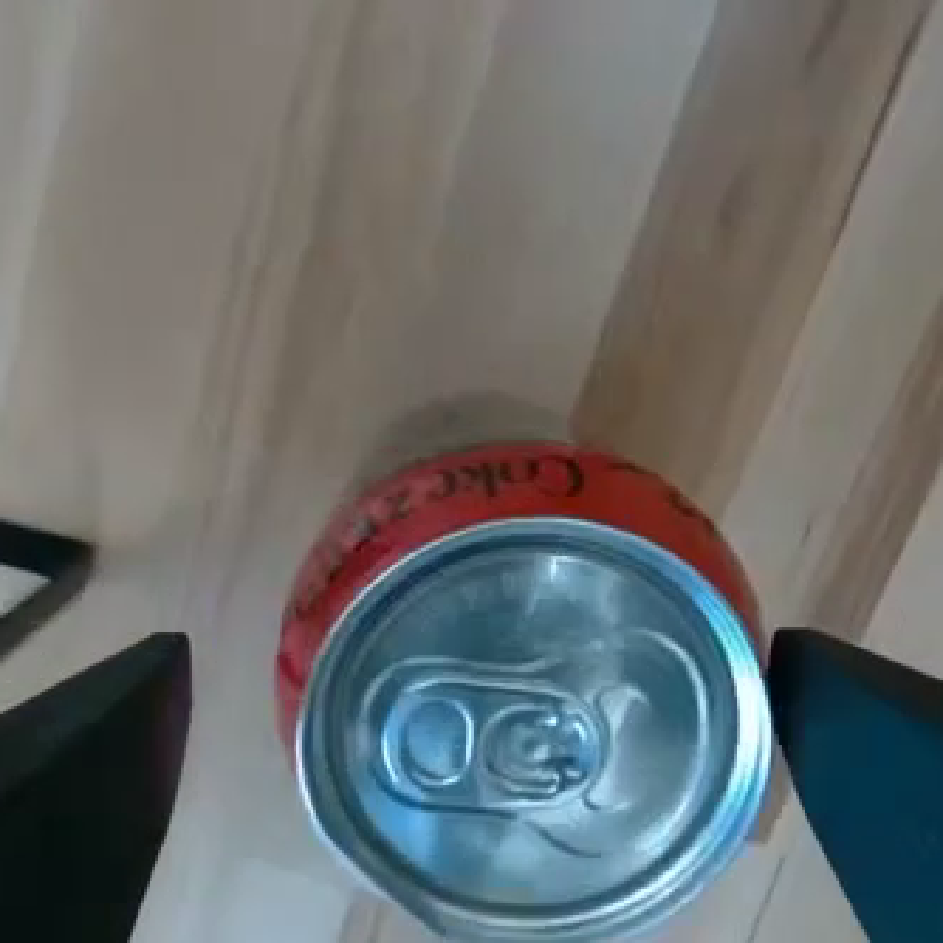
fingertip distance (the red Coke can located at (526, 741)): 1 cm
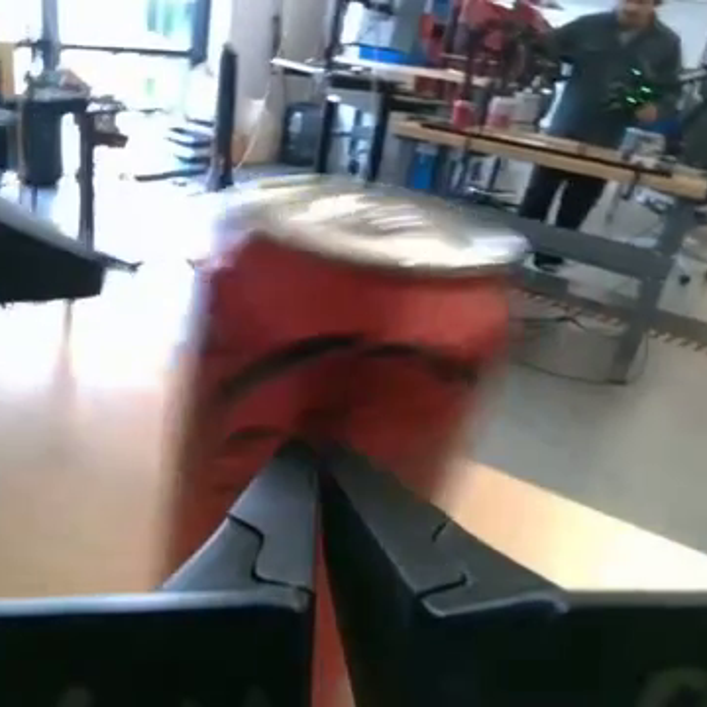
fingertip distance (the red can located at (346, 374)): 2 cm
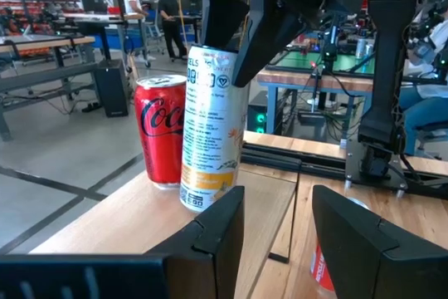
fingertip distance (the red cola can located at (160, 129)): 22 cm
